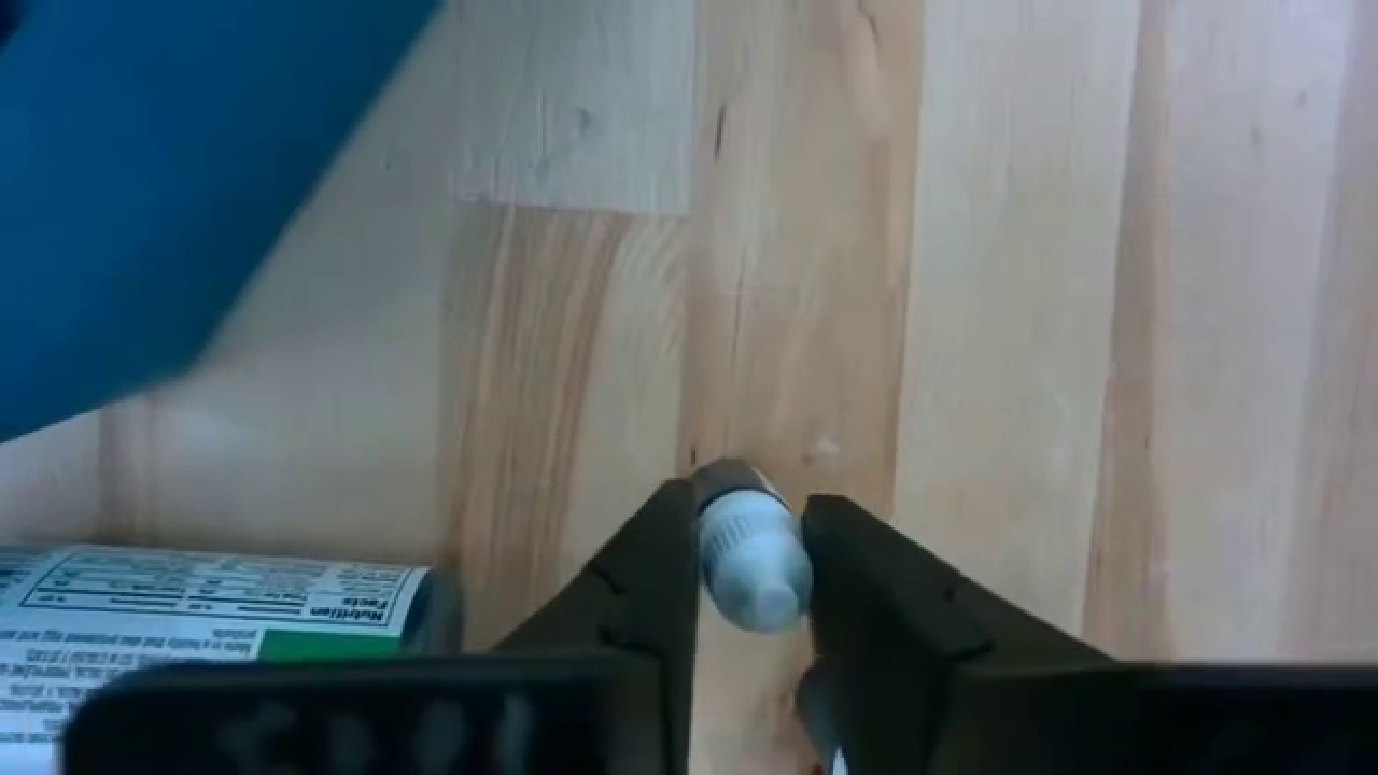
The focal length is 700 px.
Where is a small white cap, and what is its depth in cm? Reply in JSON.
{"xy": [758, 571], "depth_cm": 9.1}
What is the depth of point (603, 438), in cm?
13.1
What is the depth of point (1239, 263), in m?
0.14
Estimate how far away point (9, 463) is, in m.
0.12
